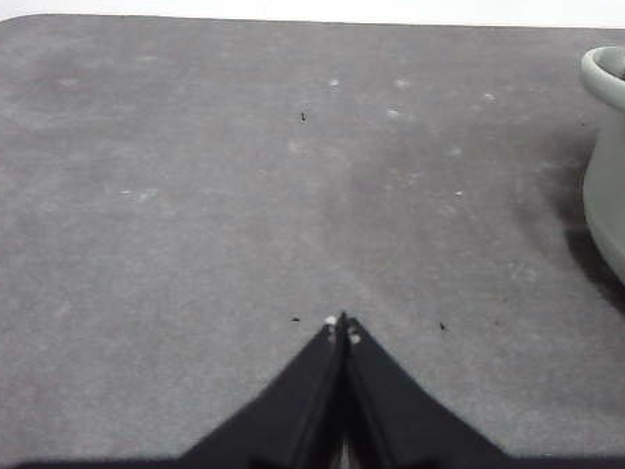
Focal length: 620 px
### Please compute the straight-line distance between the surface at column 274, row 357 and the surface at column 465, row 74. Round it. Tell me briefly.
approx 41 cm

### If I'm looking through this camera, how far away is the surface at column 601, row 148? Round it. Tell me briefly.
About 33 cm from the camera.

### How far apart, point to point, are the surface at column 402, row 111 and the surface at column 337, row 58? Round it. Answer in a sentence.
My estimate is 14 cm.

### Tell me how far into the scene the surface at column 606, row 129 sits, measured from the camera. Round it. Answer in a sentence.
The depth is 33 cm.

